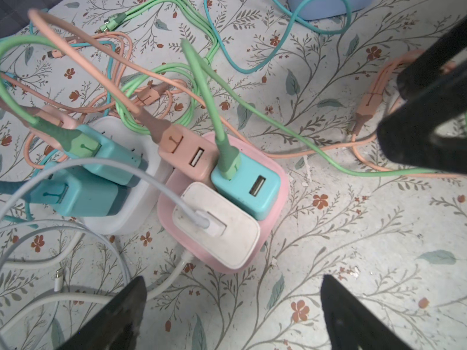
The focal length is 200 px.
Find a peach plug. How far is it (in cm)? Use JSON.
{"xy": [189, 155], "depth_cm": 12.8}
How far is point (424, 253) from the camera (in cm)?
15.9
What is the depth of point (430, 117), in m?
0.061
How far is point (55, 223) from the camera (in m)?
0.220
